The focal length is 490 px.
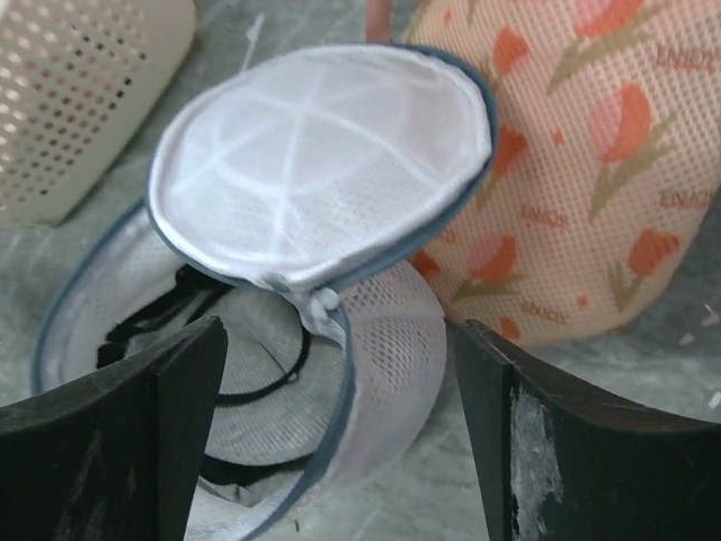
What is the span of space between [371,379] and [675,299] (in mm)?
176

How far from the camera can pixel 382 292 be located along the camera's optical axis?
0.204 meters

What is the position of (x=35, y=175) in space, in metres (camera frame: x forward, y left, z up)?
(0.336, 0.226, 0.066)

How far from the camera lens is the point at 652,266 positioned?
20.1 cm

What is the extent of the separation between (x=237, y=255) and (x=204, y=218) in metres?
0.025

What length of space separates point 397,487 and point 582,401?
0.781 feet

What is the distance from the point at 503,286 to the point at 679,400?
111 mm

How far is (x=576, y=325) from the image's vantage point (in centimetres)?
22.9

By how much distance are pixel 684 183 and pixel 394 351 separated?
129 millimetres

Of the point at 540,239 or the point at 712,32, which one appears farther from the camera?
the point at 540,239

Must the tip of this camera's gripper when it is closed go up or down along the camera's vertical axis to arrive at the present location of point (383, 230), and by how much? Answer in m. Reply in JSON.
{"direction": "up", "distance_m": 0.032}

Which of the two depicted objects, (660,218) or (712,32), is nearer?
(712,32)

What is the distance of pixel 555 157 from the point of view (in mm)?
210

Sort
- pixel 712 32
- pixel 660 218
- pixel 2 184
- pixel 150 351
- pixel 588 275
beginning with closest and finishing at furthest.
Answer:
pixel 150 351
pixel 712 32
pixel 660 218
pixel 588 275
pixel 2 184

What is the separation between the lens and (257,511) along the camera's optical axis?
0.177 m

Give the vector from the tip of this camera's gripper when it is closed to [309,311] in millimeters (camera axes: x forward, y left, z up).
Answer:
(31, 12, 3)

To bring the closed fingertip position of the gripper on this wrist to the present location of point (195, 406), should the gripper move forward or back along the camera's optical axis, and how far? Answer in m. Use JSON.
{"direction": "back", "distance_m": 0.027}

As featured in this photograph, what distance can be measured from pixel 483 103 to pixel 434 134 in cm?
2.6

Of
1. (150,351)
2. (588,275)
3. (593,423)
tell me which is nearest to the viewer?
(593,423)

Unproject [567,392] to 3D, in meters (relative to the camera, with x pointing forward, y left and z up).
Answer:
(0.085, -0.036, -0.021)

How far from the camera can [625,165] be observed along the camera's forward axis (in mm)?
190

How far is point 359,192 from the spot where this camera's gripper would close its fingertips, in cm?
5.6

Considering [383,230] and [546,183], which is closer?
[383,230]

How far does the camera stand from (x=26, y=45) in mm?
272

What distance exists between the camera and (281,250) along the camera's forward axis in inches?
6.94

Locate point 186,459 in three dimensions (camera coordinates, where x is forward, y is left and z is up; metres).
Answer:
(0.115, 0.041, -0.045)

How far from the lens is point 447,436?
0.936ft
